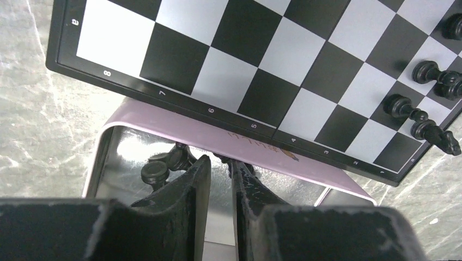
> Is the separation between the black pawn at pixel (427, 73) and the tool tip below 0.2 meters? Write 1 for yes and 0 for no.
1
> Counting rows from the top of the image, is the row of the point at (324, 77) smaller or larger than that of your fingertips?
The row number is smaller for the point at (324, 77).
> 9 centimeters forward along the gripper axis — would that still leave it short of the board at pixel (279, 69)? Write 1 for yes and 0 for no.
0
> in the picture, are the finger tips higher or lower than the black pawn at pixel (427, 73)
The finger tips are lower in the picture.
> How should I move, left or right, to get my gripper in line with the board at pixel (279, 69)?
From what I can see, right.
